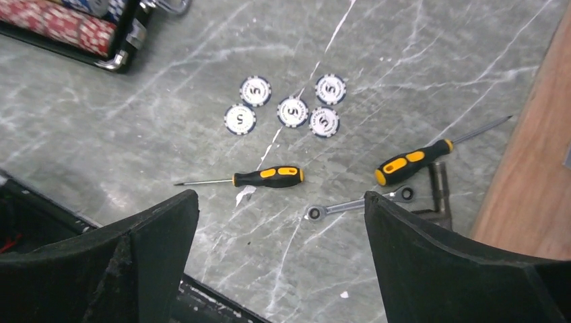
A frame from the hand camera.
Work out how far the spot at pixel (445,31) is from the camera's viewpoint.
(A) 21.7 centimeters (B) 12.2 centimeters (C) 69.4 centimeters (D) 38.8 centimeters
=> (D)
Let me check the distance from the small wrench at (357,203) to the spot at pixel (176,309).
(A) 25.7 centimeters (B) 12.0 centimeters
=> (A)
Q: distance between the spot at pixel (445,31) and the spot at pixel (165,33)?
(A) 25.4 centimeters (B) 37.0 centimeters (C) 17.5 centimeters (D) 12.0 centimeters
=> (B)
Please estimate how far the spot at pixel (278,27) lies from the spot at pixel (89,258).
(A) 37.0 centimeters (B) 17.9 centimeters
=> (A)
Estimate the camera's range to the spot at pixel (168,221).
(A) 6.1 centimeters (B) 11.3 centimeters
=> (B)
